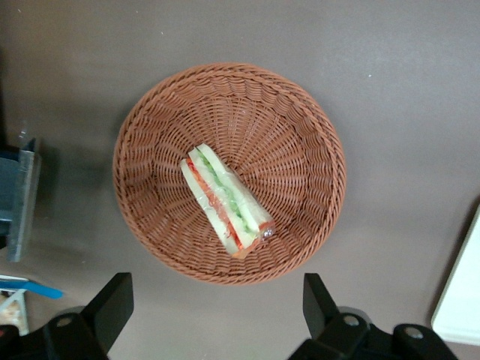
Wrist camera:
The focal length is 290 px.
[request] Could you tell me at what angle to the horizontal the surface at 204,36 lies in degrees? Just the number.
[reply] 0
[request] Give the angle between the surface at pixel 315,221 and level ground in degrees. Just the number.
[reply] 66
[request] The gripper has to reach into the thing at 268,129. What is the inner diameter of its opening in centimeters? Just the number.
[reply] 27.5
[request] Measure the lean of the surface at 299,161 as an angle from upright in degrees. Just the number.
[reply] 76
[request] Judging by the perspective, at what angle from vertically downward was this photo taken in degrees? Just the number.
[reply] 18
